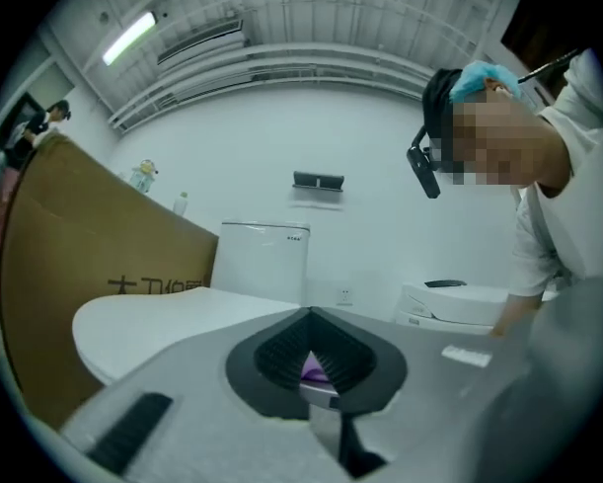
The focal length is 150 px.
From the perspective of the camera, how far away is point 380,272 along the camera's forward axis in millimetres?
740

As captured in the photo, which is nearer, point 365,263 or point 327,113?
point 365,263

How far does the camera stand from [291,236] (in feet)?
1.77

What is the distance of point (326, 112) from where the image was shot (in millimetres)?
1072

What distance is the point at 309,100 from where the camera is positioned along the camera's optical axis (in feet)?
3.74

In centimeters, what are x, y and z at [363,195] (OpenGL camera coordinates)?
(38.3, 28.6, -85.0)

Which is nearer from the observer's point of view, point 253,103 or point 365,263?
point 365,263

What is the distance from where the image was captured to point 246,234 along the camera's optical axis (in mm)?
552

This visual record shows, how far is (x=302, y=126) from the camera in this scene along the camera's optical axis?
3.349 ft

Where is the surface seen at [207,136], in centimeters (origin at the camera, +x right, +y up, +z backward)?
(-88.2, 95.8, -107.1)

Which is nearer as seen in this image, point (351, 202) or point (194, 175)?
point (351, 202)

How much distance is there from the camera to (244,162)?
0.95 meters

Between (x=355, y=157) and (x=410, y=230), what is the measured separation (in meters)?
0.62

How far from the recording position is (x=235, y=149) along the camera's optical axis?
3.261 feet

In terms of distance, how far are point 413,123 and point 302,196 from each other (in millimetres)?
1475

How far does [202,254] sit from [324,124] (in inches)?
49.77

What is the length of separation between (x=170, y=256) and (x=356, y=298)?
79.7 centimetres
